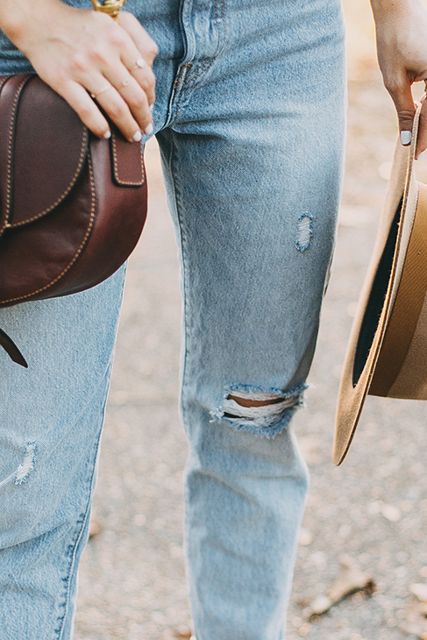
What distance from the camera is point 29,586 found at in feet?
5.02

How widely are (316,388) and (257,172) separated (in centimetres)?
202

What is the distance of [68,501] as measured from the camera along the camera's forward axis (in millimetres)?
1542

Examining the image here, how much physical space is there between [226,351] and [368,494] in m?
1.49

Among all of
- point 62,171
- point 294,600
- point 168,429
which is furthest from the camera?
point 168,429

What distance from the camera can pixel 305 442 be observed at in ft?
10.7

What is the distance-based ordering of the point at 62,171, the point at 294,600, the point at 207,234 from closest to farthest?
the point at 62,171 < the point at 207,234 < the point at 294,600

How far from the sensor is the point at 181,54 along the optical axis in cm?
149

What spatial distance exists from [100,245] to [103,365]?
0.25m

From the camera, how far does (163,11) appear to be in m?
1.47

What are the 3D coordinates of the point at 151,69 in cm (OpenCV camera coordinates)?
(-8, -32, 139)

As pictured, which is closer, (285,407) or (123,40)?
(123,40)

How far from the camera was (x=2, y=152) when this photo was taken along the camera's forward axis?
136 centimetres

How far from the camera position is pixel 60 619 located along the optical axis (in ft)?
5.16

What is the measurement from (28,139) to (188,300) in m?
0.49

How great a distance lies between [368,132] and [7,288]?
4429 mm

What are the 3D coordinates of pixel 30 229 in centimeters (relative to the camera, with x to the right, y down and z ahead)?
(-23, -11, 136)

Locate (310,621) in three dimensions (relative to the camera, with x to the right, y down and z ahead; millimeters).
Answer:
(243, 752, 2583)

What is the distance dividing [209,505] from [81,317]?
52cm

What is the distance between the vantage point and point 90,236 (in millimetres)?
1340

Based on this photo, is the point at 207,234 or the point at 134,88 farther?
the point at 207,234

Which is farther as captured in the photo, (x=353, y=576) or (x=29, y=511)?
(x=353, y=576)

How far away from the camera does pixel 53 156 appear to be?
1.35 m
